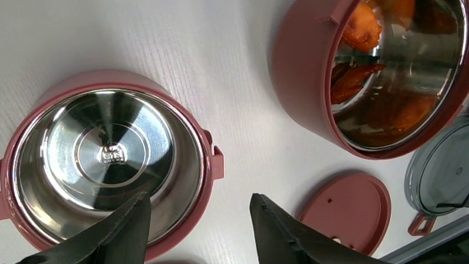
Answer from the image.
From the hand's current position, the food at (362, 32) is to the right.
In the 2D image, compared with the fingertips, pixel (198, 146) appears higher.
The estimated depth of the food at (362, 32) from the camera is 28.6 centimetres.
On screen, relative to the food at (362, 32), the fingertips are lower.
